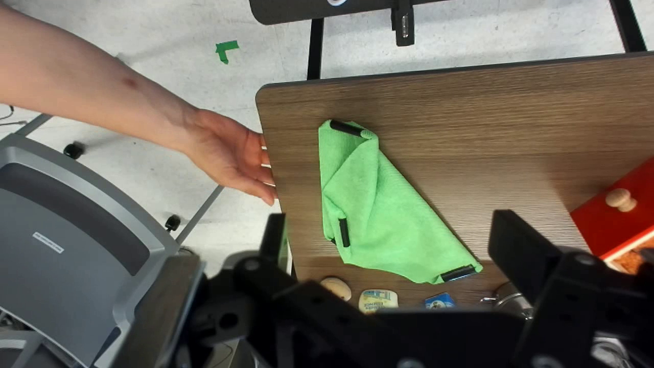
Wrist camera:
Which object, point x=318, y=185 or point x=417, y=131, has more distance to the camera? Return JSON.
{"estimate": "point x=318, y=185"}

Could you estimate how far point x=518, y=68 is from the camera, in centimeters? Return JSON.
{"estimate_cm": 41.4}

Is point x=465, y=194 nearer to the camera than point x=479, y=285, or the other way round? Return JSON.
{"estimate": "point x=465, y=194"}

